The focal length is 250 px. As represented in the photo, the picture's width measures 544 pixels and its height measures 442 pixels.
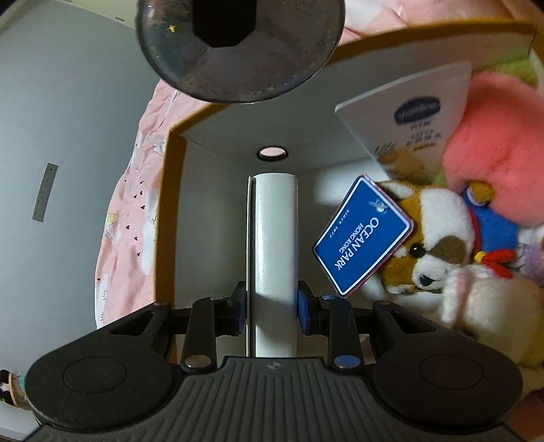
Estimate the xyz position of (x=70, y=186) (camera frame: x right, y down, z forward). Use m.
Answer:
(-1.424, -0.289, 1.354)

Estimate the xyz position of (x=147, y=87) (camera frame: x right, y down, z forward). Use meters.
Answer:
(-1.065, -1.186, 1.728)

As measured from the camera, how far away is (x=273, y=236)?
0.417 feet

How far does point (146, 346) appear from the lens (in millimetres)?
62

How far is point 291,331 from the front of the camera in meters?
0.126

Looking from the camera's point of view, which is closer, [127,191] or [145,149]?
[127,191]

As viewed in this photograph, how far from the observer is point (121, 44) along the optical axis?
148.9 cm

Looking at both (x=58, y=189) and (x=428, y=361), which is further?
(x=58, y=189)

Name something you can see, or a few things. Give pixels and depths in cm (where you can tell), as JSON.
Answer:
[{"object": "brown-and-white plush dog", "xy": [432, 238]}, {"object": "cardboard box", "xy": [167, 203]}, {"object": "pink plush", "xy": [492, 146]}, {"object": "blue logo", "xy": [408, 115]}, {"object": "white flat slab", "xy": [273, 255], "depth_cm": 12.6}]

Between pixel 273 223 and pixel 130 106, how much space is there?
213.3cm

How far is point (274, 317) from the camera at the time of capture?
125mm

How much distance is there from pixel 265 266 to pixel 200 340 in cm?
6.0

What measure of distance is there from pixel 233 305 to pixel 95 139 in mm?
2007

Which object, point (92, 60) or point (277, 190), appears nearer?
point (277, 190)

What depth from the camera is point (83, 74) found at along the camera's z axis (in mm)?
1309

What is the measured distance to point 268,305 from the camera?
0.410 ft

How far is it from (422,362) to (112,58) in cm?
246.3

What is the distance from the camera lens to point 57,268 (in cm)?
126.8
